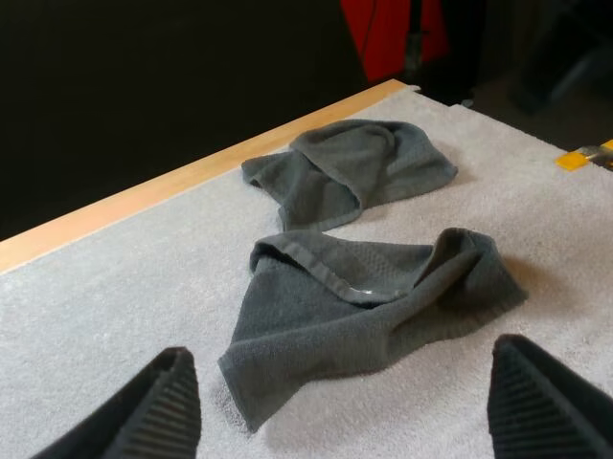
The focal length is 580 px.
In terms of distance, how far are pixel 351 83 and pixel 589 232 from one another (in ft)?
2.412

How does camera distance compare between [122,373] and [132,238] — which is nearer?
[122,373]

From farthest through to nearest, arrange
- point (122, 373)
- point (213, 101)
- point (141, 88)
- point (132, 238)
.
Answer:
point (213, 101) → point (141, 88) → point (132, 238) → point (122, 373)

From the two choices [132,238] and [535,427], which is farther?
[132,238]

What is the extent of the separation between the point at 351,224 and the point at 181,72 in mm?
482

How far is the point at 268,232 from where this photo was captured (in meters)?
0.629

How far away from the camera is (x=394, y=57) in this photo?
1.316 m

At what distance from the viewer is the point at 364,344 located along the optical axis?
463mm

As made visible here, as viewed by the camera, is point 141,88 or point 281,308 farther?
point 141,88

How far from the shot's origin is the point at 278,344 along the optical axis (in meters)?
0.454

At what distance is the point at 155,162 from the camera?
917mm

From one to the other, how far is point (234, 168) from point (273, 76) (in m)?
0.420

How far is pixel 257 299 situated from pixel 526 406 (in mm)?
460

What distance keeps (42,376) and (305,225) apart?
28.6cm

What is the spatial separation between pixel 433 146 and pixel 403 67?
0.696 meters

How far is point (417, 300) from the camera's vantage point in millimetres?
497

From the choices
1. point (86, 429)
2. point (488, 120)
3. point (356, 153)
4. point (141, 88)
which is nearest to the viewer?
point (86, 429)

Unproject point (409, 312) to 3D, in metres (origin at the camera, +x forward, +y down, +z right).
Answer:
(0.490, 0.061, 0.076)

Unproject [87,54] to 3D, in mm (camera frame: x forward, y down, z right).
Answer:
(833, -264, -328)

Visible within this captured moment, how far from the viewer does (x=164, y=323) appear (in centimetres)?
53.8

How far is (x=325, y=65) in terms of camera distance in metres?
1.157

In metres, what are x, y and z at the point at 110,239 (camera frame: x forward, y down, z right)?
(0.632, -0.001, -0.225)

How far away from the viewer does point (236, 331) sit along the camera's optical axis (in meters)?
0.518
